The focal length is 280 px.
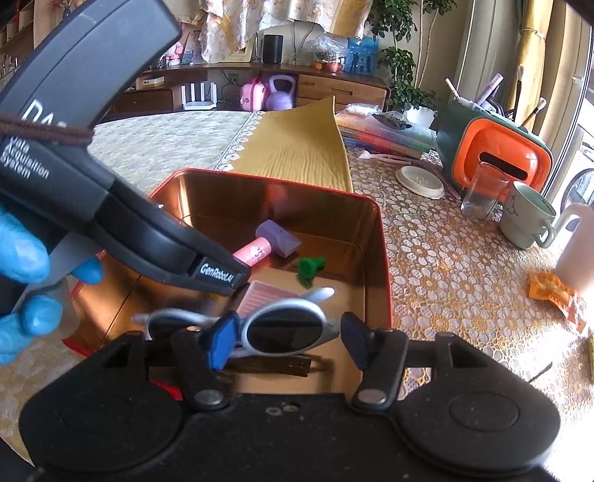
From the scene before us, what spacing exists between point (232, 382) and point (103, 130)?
63.2 cm

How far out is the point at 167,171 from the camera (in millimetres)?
346

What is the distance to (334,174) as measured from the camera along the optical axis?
37.0 cm

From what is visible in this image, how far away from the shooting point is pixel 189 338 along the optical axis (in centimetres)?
8.3

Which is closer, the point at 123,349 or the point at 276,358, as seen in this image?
the point at 123,349

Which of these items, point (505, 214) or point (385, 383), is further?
point (505, 214)

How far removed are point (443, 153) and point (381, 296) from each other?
0.363 meters

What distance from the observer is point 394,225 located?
30.4cm

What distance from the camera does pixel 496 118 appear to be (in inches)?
11.15

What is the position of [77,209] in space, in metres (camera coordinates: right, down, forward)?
(-0.063, -0.013, 0.063)

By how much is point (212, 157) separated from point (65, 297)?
12.85 inches

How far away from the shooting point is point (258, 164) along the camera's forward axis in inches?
14.71

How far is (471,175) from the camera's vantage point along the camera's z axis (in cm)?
34.6

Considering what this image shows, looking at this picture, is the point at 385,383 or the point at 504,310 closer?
the point at 385,383

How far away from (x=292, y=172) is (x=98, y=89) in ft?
1.064

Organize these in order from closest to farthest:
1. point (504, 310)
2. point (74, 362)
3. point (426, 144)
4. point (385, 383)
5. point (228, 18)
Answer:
1. point (385, 383)
2. point (74, 362)
3. point (504, 310)
4. point (426, 144)
5. point (228, 18)

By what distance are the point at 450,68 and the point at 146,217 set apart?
1821mm

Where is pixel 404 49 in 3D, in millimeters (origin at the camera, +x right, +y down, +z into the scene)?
(655, -1183, 1188)

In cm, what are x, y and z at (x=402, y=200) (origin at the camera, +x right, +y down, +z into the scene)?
(14.8, -7.0, 34.7)

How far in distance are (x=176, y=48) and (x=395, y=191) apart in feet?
6.627

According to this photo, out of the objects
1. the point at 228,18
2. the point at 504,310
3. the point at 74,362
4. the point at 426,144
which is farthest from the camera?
the point at 228,18

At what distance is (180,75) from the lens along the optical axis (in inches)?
58.42

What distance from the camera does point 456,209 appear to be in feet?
1.153
